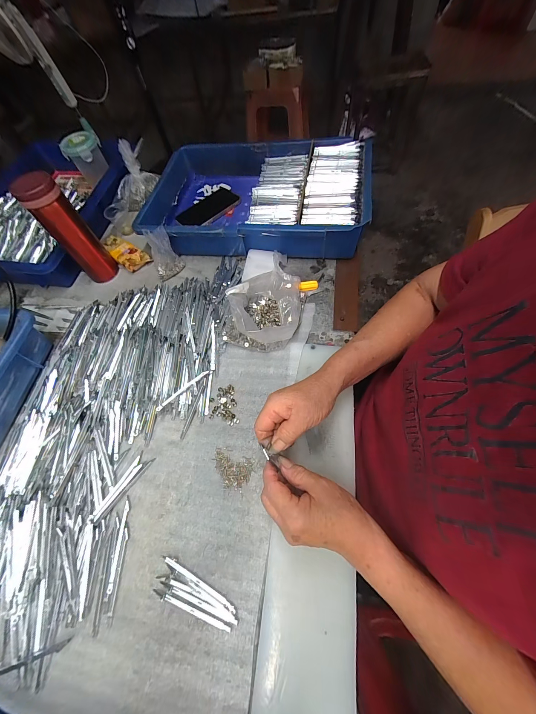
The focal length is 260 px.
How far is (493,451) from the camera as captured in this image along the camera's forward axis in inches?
7.19

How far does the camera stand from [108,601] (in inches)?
11.72

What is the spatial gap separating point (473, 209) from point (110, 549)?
1.766 meters

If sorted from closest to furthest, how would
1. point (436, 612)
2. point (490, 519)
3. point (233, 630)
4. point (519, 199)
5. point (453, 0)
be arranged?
1. point (490, 519)
2. point (436, 612)
3. point (233, 630)
4. point (519, 199)
5. point (453, 0)

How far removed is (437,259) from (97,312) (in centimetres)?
134.7

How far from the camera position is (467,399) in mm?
207

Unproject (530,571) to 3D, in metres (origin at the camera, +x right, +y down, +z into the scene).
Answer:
(0.153, 0.125, 0.158)

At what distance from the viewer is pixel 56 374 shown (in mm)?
420

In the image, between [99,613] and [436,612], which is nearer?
[436,612]

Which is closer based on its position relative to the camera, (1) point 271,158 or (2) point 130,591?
(2) point 130,591

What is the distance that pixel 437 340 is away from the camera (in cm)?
25.2

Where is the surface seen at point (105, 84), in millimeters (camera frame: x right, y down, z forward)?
(-863, -1447, 1367)

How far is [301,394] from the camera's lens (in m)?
0.287

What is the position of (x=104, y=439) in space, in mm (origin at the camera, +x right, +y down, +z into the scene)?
(-228, 115, 368)

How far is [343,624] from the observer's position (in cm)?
26.7

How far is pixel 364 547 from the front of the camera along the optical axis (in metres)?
0.238

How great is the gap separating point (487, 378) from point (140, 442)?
1.312 feet

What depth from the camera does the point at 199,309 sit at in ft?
1.461

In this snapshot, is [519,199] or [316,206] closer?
[316,206]

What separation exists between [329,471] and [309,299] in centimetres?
27.4

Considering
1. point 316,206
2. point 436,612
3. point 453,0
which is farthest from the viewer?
point 453,0

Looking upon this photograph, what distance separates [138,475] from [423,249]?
1415 millimetres

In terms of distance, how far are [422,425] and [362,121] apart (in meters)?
1.861
